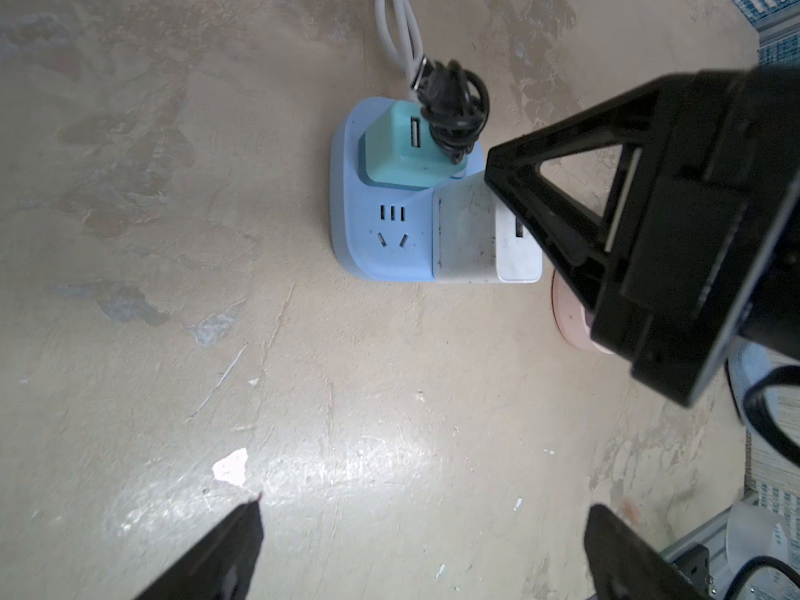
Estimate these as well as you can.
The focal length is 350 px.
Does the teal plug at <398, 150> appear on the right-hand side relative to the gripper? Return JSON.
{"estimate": false}
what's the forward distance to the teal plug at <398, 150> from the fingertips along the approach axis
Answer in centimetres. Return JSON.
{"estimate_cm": 10.7}
